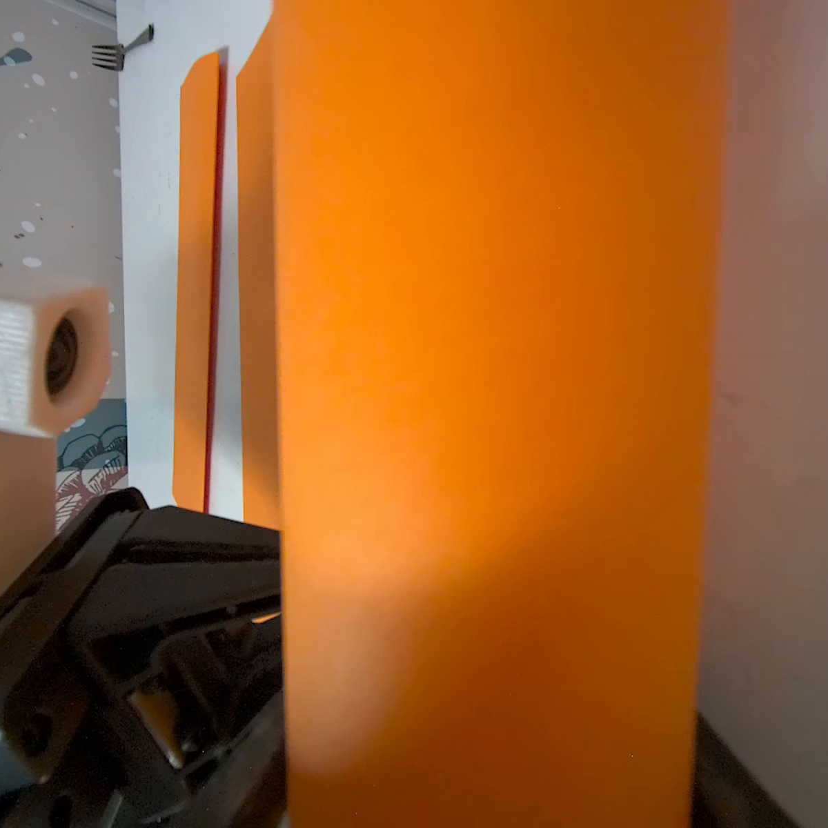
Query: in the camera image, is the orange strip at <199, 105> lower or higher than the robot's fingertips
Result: In the camera image, the orange strip at <199, 105> appears higher than the robot's fingertips.
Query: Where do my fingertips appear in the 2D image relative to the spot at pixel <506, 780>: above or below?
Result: In the 2D image, the fingertips are above the spot at pixel <506, 780>.
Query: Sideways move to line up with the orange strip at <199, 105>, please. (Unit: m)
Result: About 0.180 meters left.
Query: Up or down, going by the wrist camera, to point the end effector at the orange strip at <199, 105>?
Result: Shift up.
